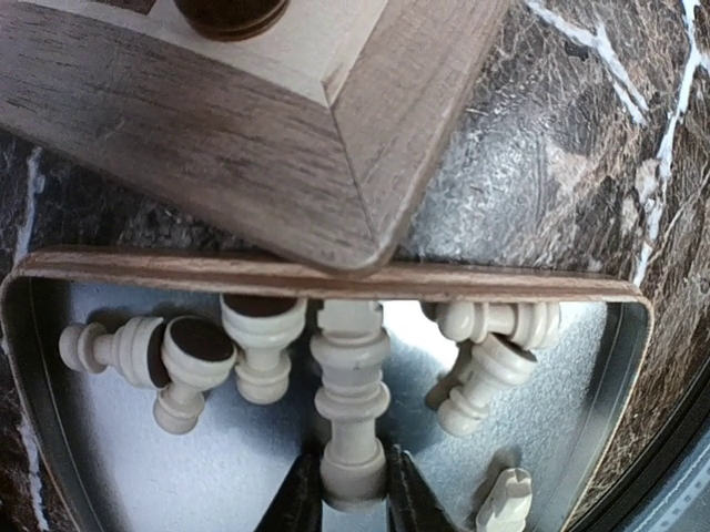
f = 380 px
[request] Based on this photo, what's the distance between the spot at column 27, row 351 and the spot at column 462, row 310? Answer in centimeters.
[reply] 10.6 centimeters
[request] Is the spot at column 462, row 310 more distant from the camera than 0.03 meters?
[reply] yes
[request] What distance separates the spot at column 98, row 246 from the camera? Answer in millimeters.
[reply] 75 millimeters
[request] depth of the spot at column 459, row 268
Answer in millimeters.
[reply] 82 millimeters
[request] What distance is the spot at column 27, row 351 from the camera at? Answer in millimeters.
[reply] 71 millimeters
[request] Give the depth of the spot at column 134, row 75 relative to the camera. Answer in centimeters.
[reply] 4.7 centimeters
